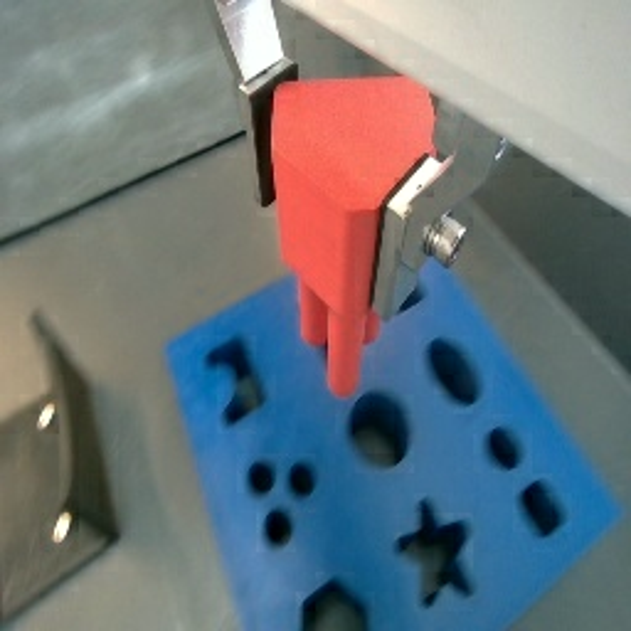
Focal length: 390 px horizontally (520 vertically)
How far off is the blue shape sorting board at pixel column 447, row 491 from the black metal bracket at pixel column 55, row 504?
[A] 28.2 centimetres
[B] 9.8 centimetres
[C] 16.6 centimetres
A
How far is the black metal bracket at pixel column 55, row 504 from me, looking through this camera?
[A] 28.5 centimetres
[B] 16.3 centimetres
A
